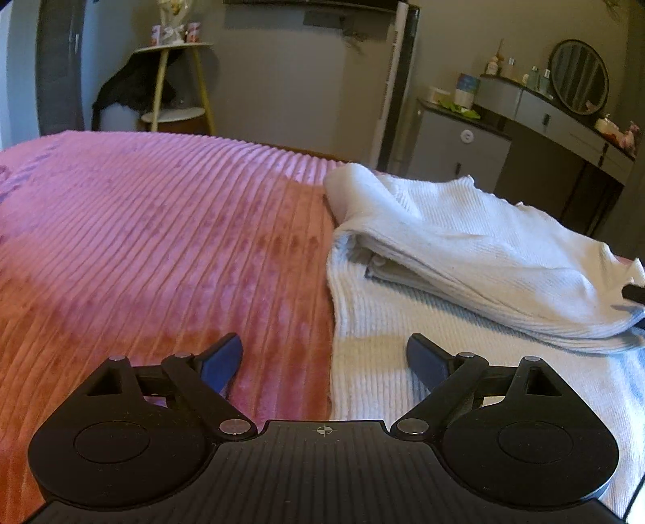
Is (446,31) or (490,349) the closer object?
(490,349)

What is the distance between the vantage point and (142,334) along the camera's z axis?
0.449ft

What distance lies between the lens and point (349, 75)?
1.373m

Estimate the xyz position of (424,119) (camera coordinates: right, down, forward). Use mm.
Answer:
(406, -579, 1038)

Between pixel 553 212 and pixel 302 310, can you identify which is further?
pixel 553 212

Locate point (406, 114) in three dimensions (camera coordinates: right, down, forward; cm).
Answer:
(39.5, -70.9, 123.5)

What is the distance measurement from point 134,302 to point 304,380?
105 mm

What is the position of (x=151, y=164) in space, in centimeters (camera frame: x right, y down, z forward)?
(-19.3, -11.7, 29.0)

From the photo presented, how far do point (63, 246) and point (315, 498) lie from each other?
241mm

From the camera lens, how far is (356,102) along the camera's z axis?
1462 millimetres

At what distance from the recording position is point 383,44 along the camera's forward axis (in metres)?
1.223

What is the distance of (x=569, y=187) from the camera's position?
1.353 metres

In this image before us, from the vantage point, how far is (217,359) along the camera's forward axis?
108 mm

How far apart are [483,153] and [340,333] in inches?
47.87

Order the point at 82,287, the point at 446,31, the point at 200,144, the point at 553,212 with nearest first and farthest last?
the point at 82,287 < the point at 200,144 < the point at 446,31 < the point at 553,212

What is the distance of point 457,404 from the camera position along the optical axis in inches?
2.76

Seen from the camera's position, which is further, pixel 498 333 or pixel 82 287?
pixel 498 333

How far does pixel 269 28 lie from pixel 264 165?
5.049ft

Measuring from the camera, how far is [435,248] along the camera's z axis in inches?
7.61

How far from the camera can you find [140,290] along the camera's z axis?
0.156 meters

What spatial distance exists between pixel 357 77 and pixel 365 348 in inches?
63.63

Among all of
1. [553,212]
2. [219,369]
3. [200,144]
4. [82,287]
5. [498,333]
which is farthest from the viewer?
[553,212]

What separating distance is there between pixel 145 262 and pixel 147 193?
10.2 cm
